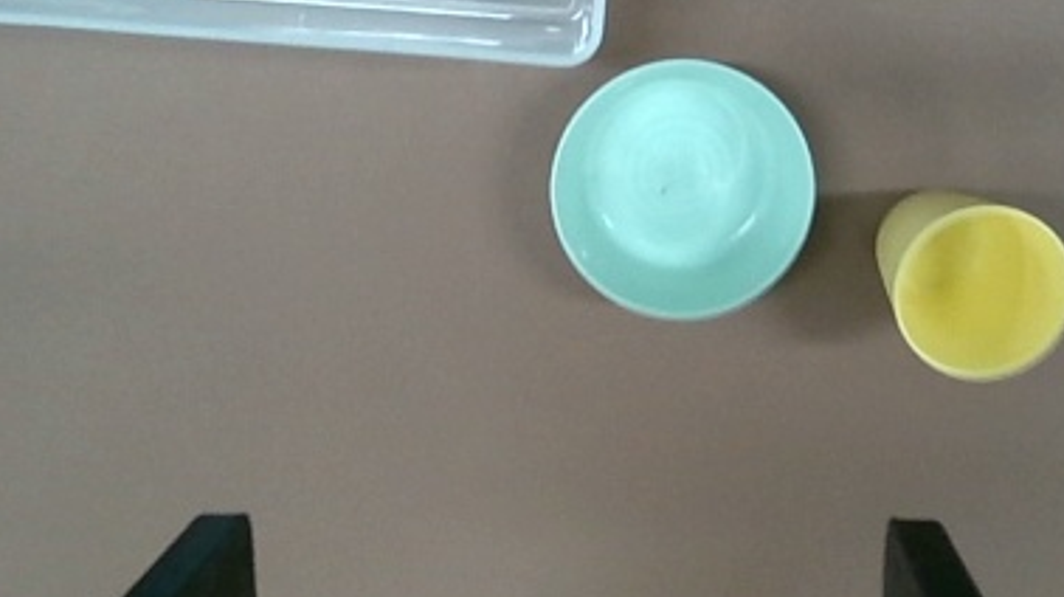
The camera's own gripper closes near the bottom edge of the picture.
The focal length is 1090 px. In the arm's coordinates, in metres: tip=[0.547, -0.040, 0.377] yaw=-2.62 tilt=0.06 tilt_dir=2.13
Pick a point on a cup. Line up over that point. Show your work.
Cup: at (980, 280)
Spot straight below the gripper: (614, 186)
Gap right in the image ≈ 0.176 m
Gap up in the image ≈ -0.047 m
Image right, in the arm's axes = (cos(yaw), sin(yaw)) = (cos(-2.62), sin(-2.62)) = (-0.867, -0.498)
Image up, in the arm's axes = (-sin(yaw), cos(yaw)) = (0.498, -0.867)
Move = gap right × image right + gap up × image up = 0.176 × (-0.867, -0.498) + (-0.047) × (0.498, -0.867) = (-0.176, -0.047) m
Goal = tip + move = (0.547, -0.040) + (-0.176, -0.047) = (0.371, -0.087) m
Distance to move = √((-0.176)² + (-0.047)²) = 0.182 m
Lined up before moving (within 0.02 m)? 0.182 ≥ 0.02, so no
